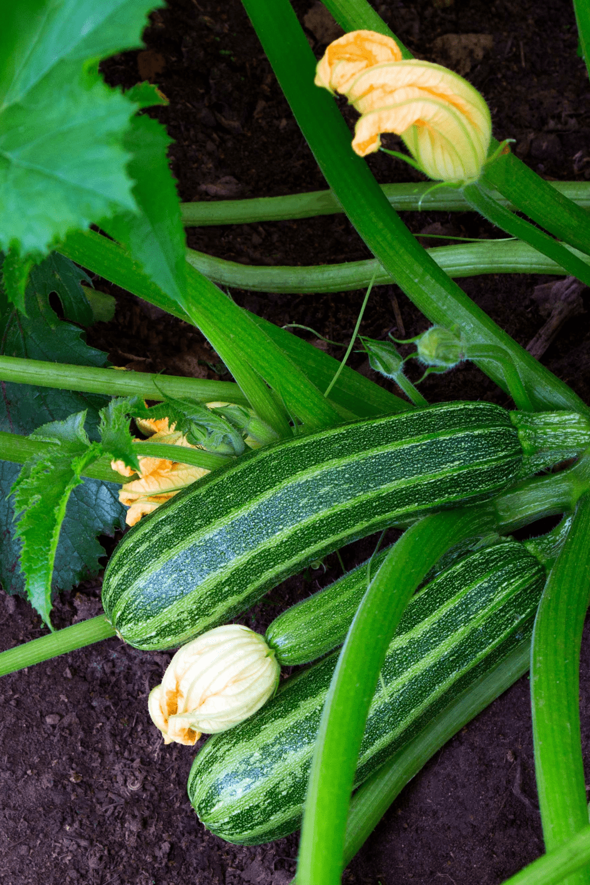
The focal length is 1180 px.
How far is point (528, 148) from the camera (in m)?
0.70
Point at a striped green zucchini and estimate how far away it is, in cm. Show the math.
Location: (297, 511)
Edges: (102, 600), (534, 416)
Size in the image = √((534 − 102)² + (600 − 416)²) = 470 px
Real size ≈ 20.7 cm
Distance from the camera = focal length × real size ÷ size in the image = 1180 × 20.7 ÷ 470 = 52.0 cm
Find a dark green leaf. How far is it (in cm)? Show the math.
Location: (48, 502)
Edges: (28, 599), (71, 415)
Size in the image = √((71 − 28)² + (599 − 415)²) = 189 px
Real size ≈ 7.4 cm
Distance from the camera = focal length × real size ÷ size in the image = 1180 × 7.4 ÷ 189 = 46.2 cm
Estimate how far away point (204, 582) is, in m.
0.52
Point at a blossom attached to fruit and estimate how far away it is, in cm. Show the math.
Location: (213, 684)
Edges: (157, 725), (266, 645)
Size in the image = √((266 − 157)² + (725 − 645)²) = 135 px
Real size ≈ 5.9 cm
Distance from the camera = focal length × real size ÷ size in the image = 1180 × 5.9 ÷ 135 = 51.6 cm
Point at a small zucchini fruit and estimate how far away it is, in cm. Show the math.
Location: (400, 705)
Edges: (201, 819), (543, 567)
Size in the image = √((543 − 201)² + (819 − 567)²) = 425 px
Real size ≈ 19.1 cm
Distance from the camera = focal length × real size ÷ size in the image = 1180 × 19.1 ÷ 425 = 53.0 cm
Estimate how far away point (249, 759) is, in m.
0.53
